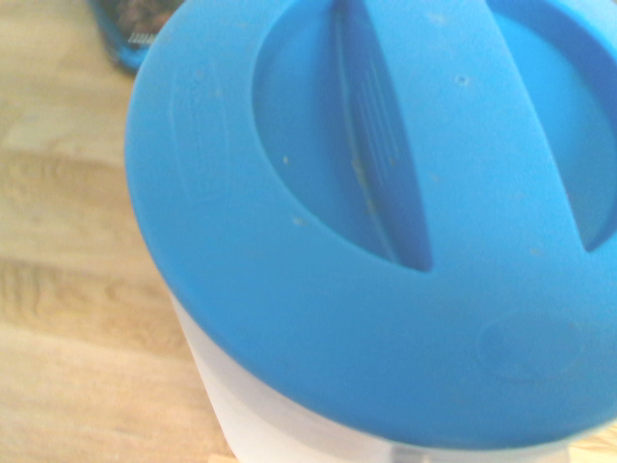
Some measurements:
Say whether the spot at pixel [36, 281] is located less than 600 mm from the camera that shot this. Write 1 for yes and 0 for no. 1
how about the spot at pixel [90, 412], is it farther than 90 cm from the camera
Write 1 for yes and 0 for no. 0
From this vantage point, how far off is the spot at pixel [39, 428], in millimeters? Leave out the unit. 358
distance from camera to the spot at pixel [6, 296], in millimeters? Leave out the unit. 415
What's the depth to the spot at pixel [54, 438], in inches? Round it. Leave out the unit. 14
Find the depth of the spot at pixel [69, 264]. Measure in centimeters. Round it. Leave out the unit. 43
